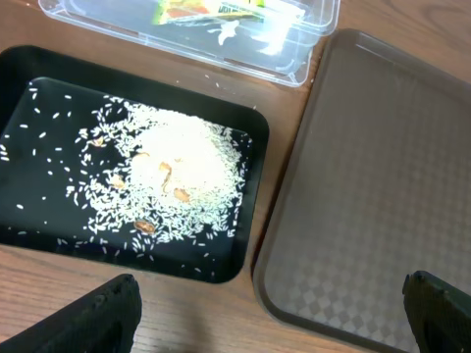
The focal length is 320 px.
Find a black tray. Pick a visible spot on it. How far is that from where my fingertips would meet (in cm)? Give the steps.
Where the fingertips would meet: at (266, 289), depth ≈ 9.5 cm
Black tray: at (28, 67), depth ≈ 32.8 cm
Forward = object depth - fingertip depth = 32.8 - 9.5 = 23.3 cm
Right of the fingertips ≈ -25.0 cm
Down from the fingertips ≈ -14.8 cm
Distance = sqrt(forward^2 + right^2 + down^2) = sqrt(23.3^2 + (-25.0)^2 + (-14.8)^2) = 37.2 cm
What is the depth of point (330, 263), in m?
0.362
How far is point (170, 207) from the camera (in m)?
0.334
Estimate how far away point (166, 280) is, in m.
0.315
